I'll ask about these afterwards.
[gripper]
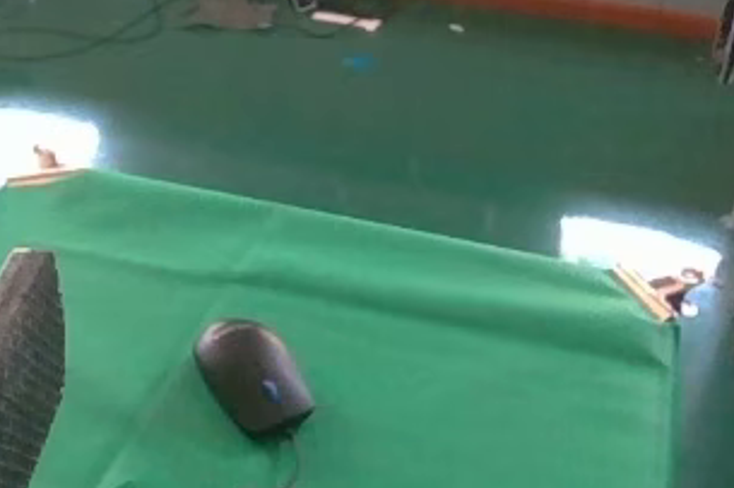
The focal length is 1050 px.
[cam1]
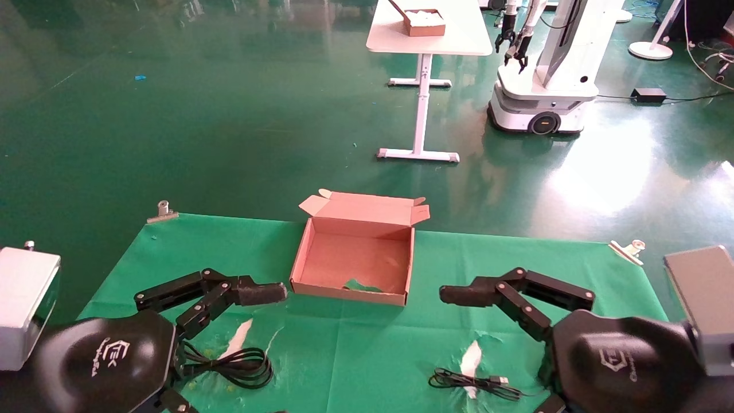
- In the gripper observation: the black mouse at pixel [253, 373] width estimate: 61 mm.
